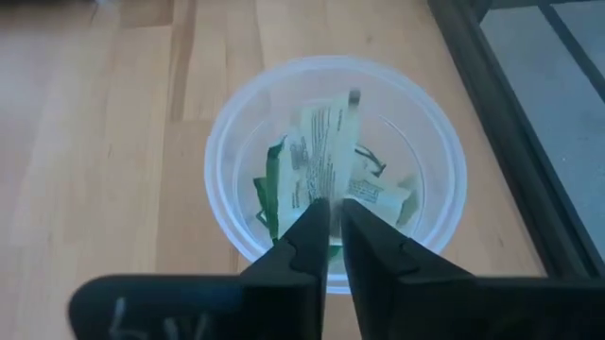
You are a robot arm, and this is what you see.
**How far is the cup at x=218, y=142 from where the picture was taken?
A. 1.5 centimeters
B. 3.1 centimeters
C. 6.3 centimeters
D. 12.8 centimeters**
D.

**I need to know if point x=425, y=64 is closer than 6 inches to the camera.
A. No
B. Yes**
A.

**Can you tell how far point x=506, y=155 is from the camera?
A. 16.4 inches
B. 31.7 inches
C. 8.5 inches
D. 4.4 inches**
C.

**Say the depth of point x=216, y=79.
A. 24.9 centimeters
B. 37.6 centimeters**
A.

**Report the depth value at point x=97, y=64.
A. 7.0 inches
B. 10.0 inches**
B.

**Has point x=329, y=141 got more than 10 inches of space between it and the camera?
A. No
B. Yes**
A.

